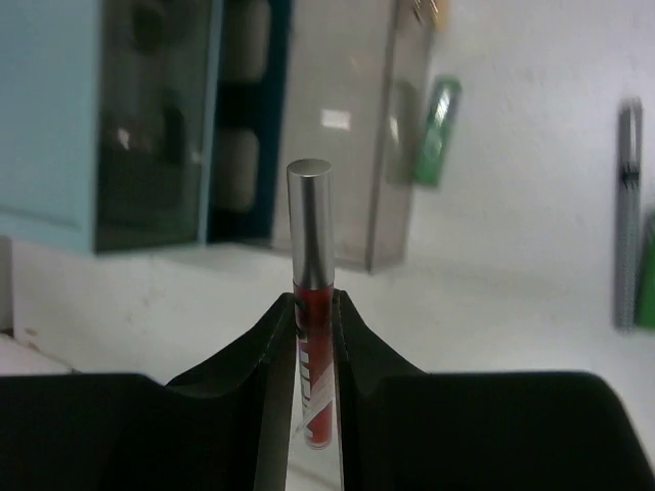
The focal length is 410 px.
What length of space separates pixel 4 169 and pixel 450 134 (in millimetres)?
267

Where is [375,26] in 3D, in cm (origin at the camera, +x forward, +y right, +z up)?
(28.4, 3.2, 15.7)

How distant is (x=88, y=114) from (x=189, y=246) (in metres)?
0.098

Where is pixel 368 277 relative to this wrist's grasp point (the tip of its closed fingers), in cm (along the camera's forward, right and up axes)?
(15.4, 3.5, -0.3)

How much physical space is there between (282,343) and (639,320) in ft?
0.729

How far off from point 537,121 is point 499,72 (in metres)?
0.039

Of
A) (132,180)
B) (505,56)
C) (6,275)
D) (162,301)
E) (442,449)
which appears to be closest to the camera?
(442,449)

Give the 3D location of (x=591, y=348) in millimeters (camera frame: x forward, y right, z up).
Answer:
(241, 158, -60)

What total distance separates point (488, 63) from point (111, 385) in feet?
0.920

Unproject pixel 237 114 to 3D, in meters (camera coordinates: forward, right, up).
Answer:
(0.343, -0.078, 0.114)

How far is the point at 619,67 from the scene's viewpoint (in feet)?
0.732

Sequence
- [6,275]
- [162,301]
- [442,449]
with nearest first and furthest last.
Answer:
[442,449] → [162,301] → [6,275]

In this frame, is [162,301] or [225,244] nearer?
[225,244]

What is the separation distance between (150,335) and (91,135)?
0.944 feet

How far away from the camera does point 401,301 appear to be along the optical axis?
0.964 ft

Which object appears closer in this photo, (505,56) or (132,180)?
(132,180)

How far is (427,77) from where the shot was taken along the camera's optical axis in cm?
27.1

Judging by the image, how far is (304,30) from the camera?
30.9 cm

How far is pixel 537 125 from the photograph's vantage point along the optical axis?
24.4 cm

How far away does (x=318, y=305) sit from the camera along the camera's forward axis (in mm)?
136

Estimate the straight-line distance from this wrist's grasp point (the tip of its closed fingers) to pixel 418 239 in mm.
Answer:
152

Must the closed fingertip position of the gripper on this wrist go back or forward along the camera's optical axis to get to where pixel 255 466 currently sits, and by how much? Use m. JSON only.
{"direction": "back", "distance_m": 0.084}

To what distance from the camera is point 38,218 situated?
0.697 ft

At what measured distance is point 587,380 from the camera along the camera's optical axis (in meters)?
0.034

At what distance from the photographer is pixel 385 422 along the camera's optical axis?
3.3cm

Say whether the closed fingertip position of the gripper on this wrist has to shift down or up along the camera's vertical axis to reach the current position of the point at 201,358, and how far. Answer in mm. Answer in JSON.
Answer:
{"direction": "down", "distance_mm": 89}

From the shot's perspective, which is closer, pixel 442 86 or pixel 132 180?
pixel 132 180
